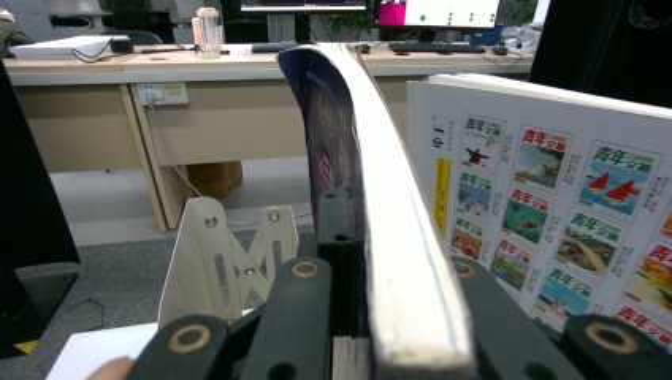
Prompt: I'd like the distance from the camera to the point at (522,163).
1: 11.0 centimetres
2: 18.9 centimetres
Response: 2: 18.9 centimetres

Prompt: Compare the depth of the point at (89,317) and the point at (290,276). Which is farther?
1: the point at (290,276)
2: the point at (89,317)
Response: 2: the point at (89,317)

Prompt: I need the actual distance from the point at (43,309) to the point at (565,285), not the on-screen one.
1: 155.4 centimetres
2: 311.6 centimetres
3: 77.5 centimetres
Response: 1: 155.4 centimetres

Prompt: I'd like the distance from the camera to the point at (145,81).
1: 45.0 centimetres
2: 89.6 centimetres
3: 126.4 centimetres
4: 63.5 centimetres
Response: 3: 126.4 centimetres

